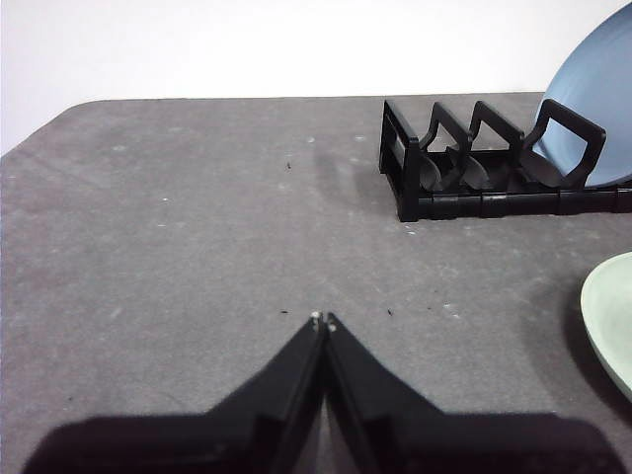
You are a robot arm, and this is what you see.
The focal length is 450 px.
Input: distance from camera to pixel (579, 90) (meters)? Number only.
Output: 0.477
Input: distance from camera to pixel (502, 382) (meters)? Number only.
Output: 0.258
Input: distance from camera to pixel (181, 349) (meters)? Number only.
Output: 0.279
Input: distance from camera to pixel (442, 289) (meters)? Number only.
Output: 0.327
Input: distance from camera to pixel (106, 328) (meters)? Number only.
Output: 0.294
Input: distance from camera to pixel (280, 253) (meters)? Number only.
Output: 0.366
